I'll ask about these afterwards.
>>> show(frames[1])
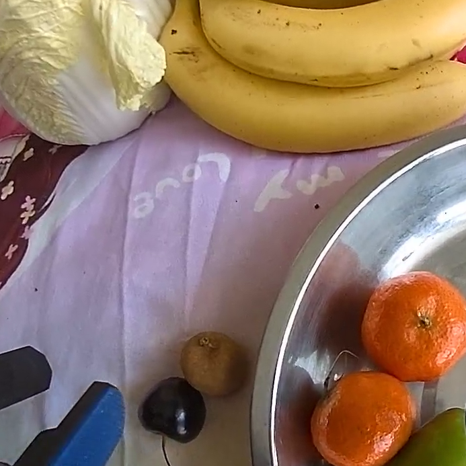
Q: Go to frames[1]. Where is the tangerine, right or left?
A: Right.
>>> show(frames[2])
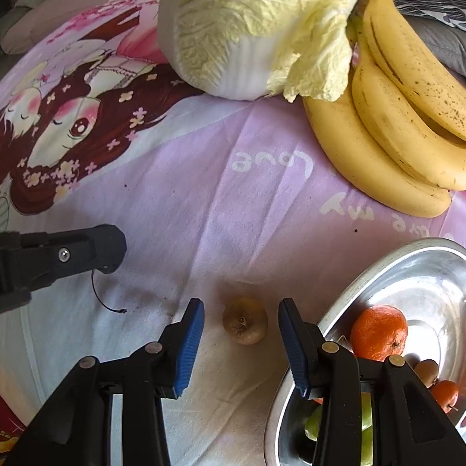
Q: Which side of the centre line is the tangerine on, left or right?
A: Right.
